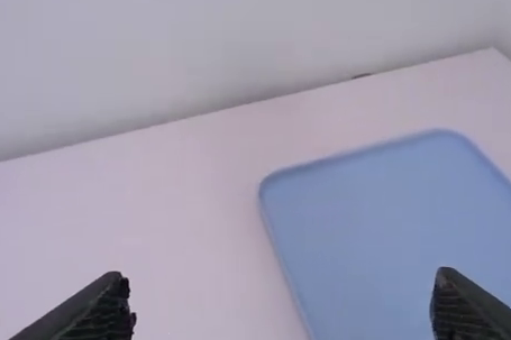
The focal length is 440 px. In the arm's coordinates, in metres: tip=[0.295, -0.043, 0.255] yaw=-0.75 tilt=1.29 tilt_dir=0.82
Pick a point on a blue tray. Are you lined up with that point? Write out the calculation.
Blue tray: pixel (400, 220)
Spot straight below the gripper: below the picture
Gap right in the picture ≈ 0.122 m
Gap up in the picture ≈ 0.234 m
Picture right, in the arm's axes = (cos(yaw), sin(yaw)) = (cos(-0.75), sin(-0.75)) = (0.732, -0.682)
Picture up, in the arm's axes = (-sin(yaw), cos(yaw)) = (0.682, 0.732)
Move = gap right × picture right + gap up × picture up = 0.122 × (0.732, -0.682) + 0.234 × (0.682, 0.732) = (0.249, 0.088) m
Goal = tip + move = (0.295, -0.043) + (0.249, 0.088) = (0.544, 0.045) m
Distance to move = √(0.249² + 0.088²) = 0.264 m
Lined up (within 0.02 m)? 0.264 ≥ 0.02, so no
